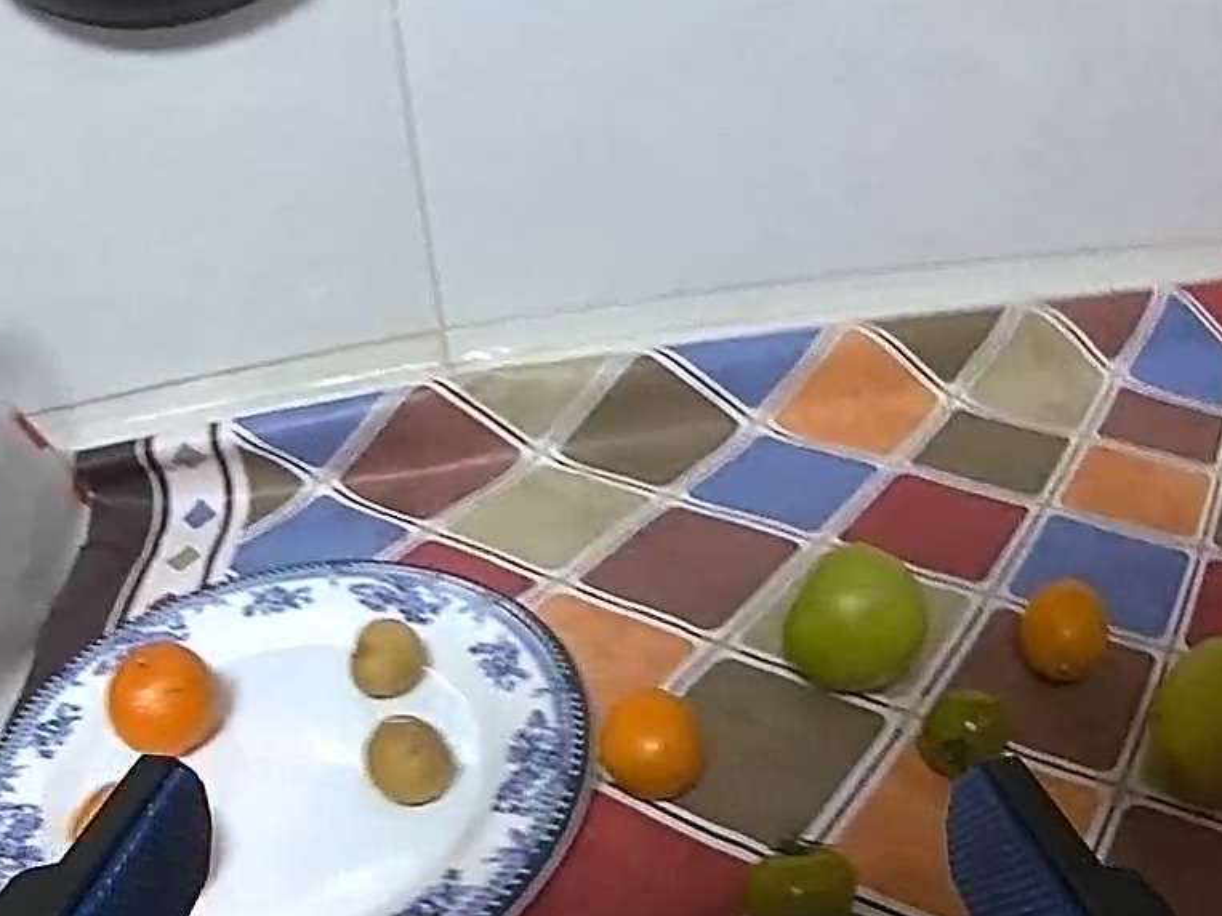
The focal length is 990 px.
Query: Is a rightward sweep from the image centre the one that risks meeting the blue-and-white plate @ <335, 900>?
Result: No
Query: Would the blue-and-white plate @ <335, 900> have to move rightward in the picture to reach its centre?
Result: Yes
